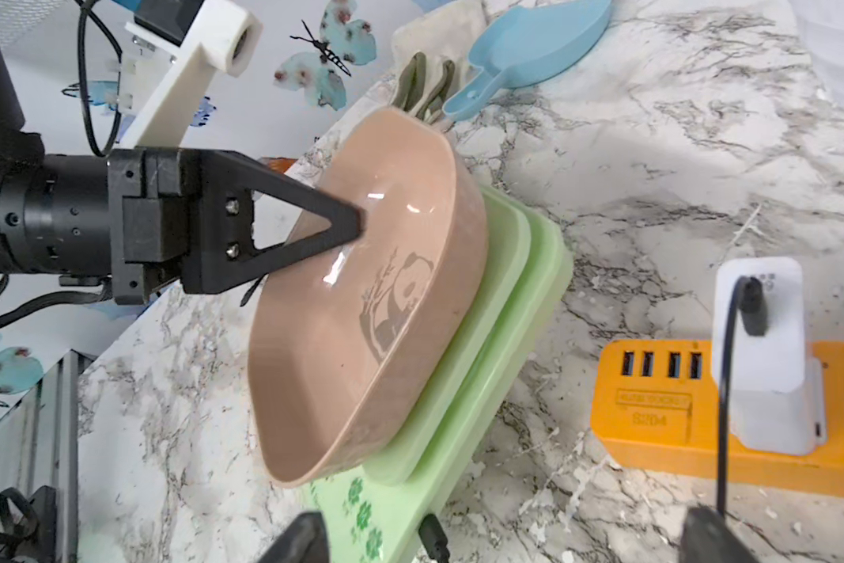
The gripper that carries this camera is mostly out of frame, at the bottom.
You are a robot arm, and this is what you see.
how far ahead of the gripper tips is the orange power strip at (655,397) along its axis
About 123 mm.
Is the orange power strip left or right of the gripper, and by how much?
74 mm to the right.
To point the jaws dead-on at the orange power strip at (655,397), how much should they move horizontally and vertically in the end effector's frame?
74 mm to the right; 78 mm down.
